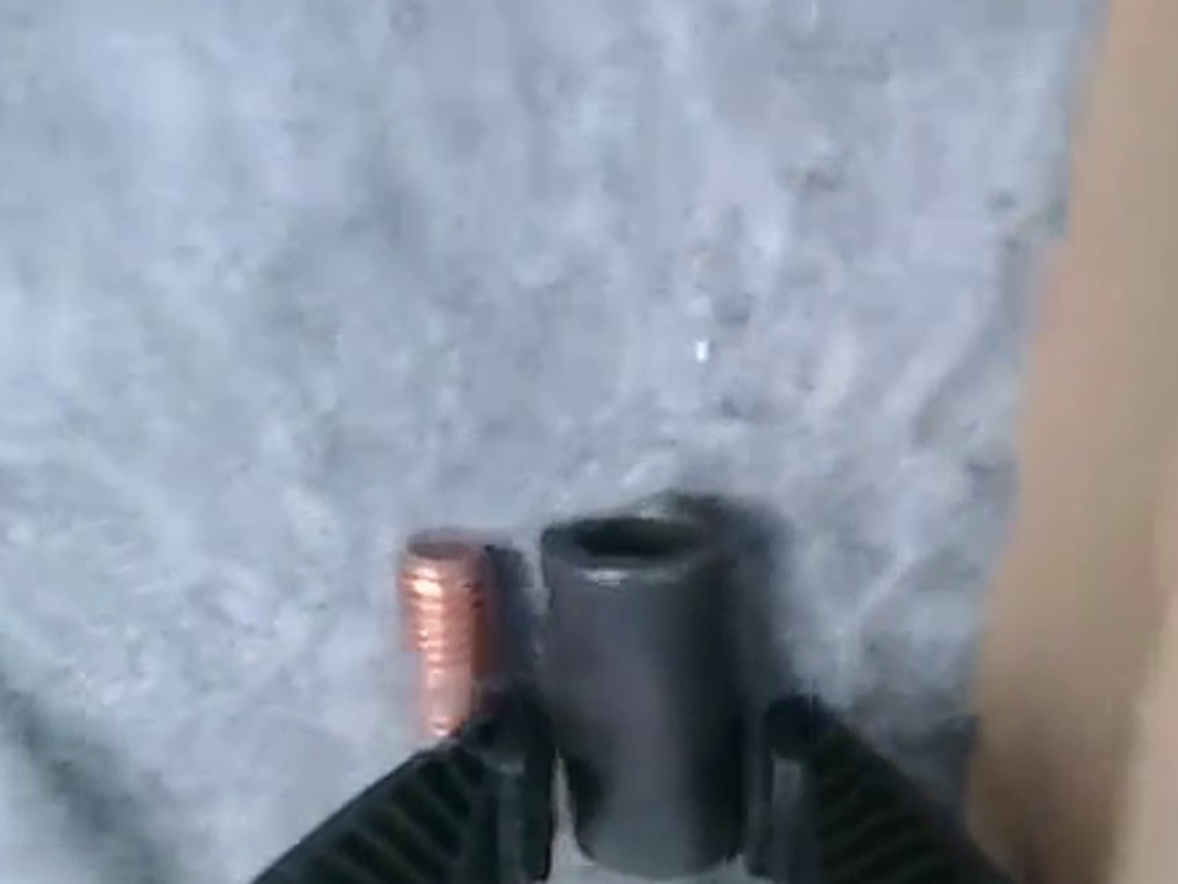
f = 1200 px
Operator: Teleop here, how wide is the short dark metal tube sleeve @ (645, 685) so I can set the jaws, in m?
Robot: 0.02 meters.
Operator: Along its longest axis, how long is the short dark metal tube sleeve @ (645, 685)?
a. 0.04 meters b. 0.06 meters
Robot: a
